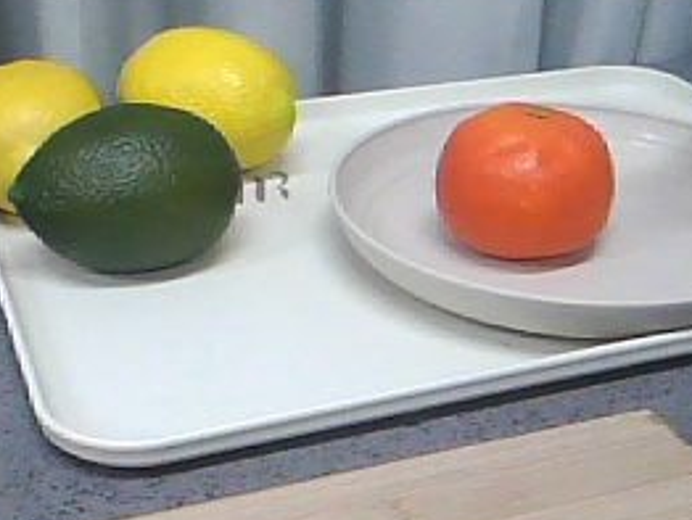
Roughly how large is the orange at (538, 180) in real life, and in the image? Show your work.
Actual size ≈ 6.8 cm
Endpoints: (437, 180), (614, 180)
Size in the image = 614 − 437 = 177 px
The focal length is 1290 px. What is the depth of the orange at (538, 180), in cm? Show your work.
Depth = focal length × actual size ÷ size in the image = 1290 × 6.8 ÷ 177 = 49.6 cm
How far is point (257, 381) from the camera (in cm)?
44.2
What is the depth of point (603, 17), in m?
0.740
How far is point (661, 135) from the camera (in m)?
0.606
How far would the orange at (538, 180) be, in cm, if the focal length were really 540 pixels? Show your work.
Depth = focal length × actual size ÷ size in the image = 540 × 6.8 ÷ 177 = 20.7 cm
